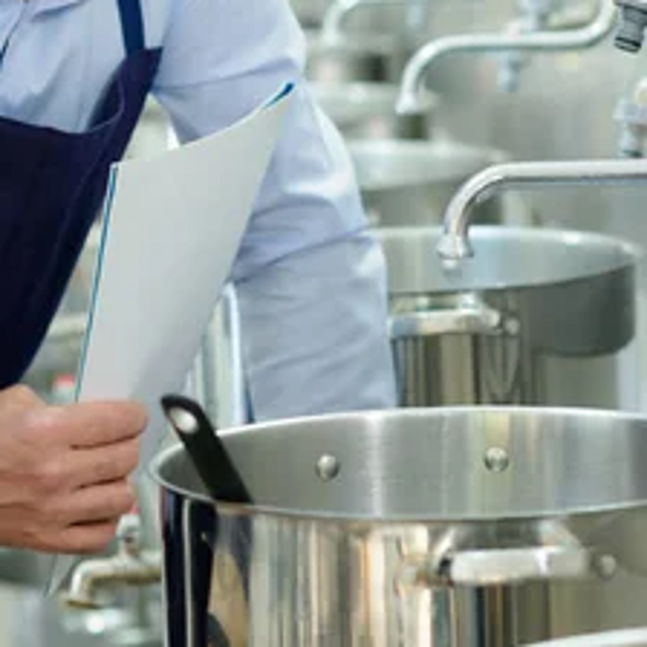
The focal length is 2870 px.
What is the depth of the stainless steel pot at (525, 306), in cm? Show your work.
Opposite edges: (389, 316), (636, 316)
True span ≈ 19.9 cm
Apparent span = 636 - 389 = 247 px
Depth = focal length · true span / apparent span = 2870 · 19.9 / 247 = 231.2 cm
